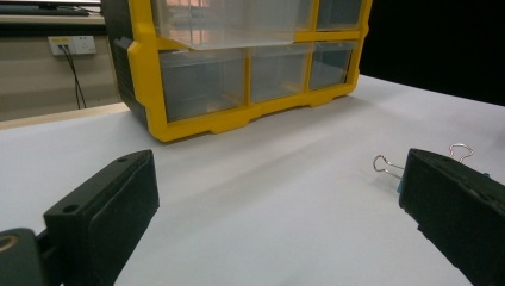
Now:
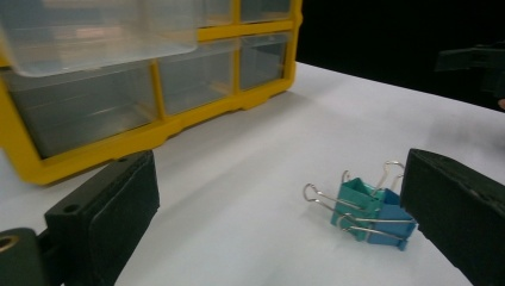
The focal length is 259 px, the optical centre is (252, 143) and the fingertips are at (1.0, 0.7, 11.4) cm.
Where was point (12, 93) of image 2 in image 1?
[161, 69]
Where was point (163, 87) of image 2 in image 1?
[251, 78]
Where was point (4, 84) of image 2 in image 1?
[158, 61]
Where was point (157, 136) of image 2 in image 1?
[243, 118]
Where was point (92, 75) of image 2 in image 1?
[208, 61]
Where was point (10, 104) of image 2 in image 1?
[159, 76]
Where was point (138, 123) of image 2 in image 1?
[228, 106]
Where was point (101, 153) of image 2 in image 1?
[203, 124]
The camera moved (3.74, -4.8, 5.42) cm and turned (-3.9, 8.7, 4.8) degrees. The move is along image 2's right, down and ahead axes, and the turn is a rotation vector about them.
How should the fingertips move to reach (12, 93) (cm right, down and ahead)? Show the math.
Match in image 1: (161, 69)
Lens distortion: small
Without the rotation = (161, 69) rotated by (3.9, -8.7, -4.8) degrees = (104, 54)
Disparity in x = 104 - 12 = 92 px
Pixels from centre = 104 - 252 = -148 px
Depth = (focal length × move right - pixels from centre × move ahead) / disparity = (259 × 3.74 - (-148) × 5.42) / 92 = (968.66 - (-802.16)) / 92 = 1770.82 / 92 = 19.2 cm
Right of the camera ≈ -18.0 cm
Down from the camera ≈ -3.7 cm
Offset = (right, down, depth) - fingertips = (-18.0, -3.7, 19.2) - (1.0, 0.7, 11.4) = (-19.0, -4.4, 7.8) cm
Is that point where the fingertips would close? no
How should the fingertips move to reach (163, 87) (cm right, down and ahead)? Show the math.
Match in image 1: (251, 78)
Lens distortion: small
Without the rotation = (251, 78) rotated by (3.9, -8.7, -4.8) degrees = (205, 60)
Disparity in x = 205 - 163 = 42 px
Pixels from centre = 205 - 252 = -47 px
Depth = (focal length × move right - pixels from centre × move ahead) / disparity = (259 × 3.74 - (-47) × 5.42) / 42 = (968.66 - (-254.74)) / 42 = 1223.4 / 42 = 29.1 cm
Right of the camera = (x - centre x) × depth / focal length = (163 - 252) × 29.1 / 259 = -10.0 cm
Down from the camera = (y - centre y) × depth / focal length = (87 - 143) × 29.1 / 259 = -6.3 cm
Offset = (right, down, depth) - fingertips = (-10.0, -6.3, 29.1) - (1.0, 0.7, 11.4) = (-11.0, -7.0, 17.7) cm
Is that point where the fingertips would close? no
